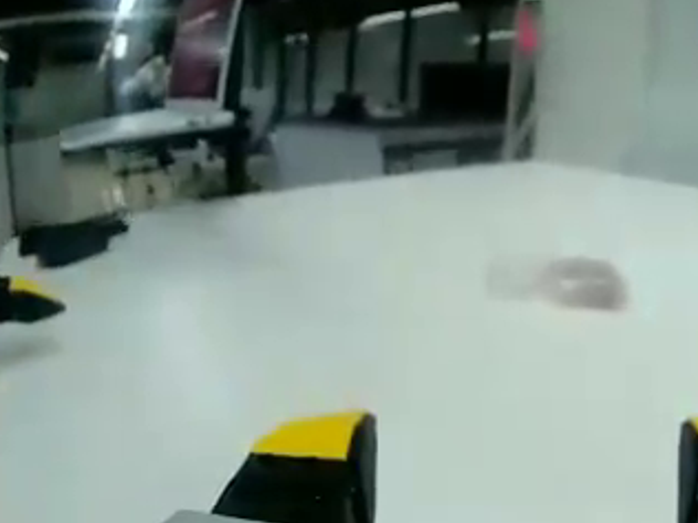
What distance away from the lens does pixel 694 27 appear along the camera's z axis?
1.748 metres

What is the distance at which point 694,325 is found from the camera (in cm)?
29.3

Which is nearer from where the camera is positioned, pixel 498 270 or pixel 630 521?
pixel 630 521

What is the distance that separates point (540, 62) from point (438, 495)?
293.4 cm

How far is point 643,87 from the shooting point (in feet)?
6.808

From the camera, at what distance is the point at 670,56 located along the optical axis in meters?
1.908

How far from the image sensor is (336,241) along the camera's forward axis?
55.1 centimetres

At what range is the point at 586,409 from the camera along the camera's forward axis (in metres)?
0.230

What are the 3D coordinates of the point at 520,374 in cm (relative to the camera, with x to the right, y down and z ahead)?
(10.3, 7.3, 27.3)

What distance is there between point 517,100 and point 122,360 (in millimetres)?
2904

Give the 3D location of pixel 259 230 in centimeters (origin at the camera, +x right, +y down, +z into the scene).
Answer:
(-11.8, -3.7, 60.3)

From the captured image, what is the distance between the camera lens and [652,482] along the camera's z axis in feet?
0.549

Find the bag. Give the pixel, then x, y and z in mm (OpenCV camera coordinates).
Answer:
(562, 283), at (193, 23, 397)

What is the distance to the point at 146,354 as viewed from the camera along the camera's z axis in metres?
0.315

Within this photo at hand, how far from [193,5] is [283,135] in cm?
211.7

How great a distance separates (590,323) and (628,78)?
2.495m

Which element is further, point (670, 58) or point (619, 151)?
point (619, 151)

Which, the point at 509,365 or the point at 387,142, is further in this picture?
the point at 387,142
